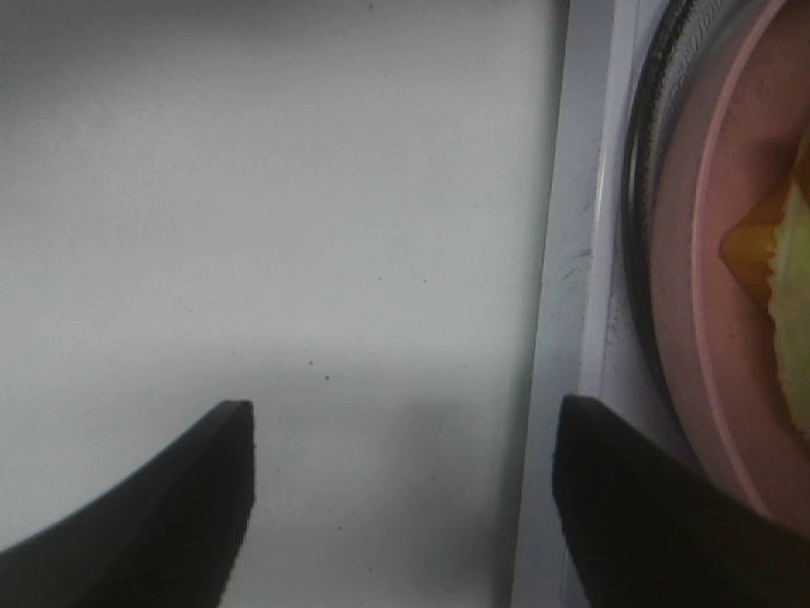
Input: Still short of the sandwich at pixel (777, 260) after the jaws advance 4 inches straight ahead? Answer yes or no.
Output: no
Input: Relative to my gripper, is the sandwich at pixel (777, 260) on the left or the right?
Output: right
